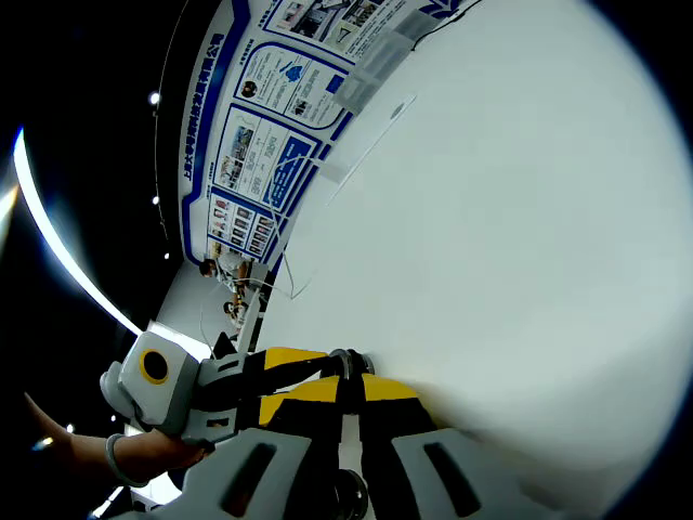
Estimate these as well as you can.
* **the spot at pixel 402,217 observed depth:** 18 centimeters
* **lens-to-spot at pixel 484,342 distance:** 8 centimeters
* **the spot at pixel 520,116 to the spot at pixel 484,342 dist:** 14 centimeters
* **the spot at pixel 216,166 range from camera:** 219 centimeters
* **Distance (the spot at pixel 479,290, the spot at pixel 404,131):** 26 centimeters
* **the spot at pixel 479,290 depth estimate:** 9 centimeters
